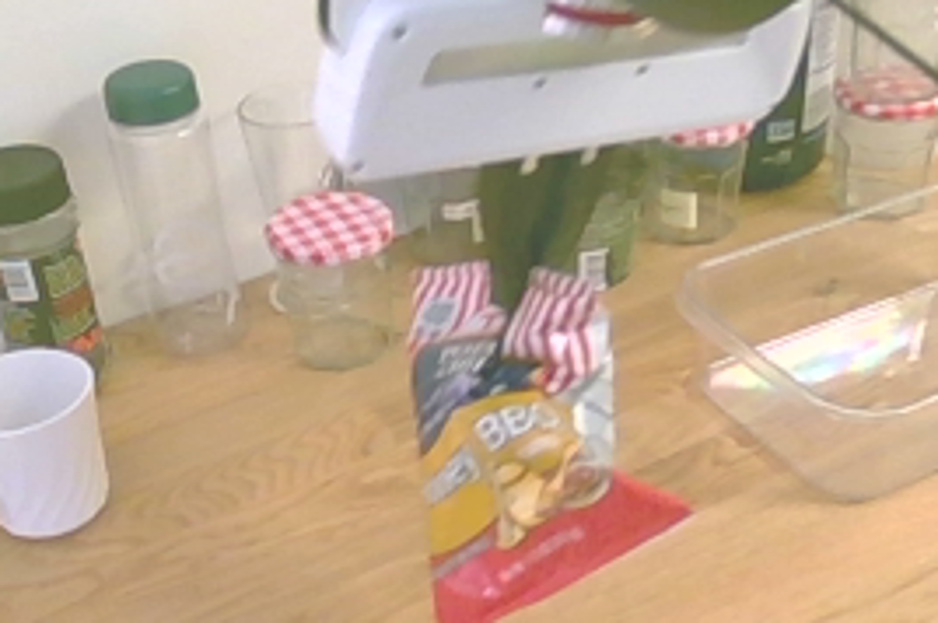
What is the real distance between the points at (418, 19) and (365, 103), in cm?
3.6
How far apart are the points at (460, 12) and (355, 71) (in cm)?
4.2
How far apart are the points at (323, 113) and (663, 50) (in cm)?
13.5
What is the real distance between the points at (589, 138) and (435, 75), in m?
0.080
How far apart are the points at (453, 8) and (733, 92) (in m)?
0.143
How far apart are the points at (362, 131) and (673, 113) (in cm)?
13.7
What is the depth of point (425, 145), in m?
0.521
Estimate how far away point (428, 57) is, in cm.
49.6
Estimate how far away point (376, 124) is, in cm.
50.4
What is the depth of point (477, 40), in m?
0.497
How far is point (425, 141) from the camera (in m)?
0.519
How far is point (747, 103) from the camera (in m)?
0.573
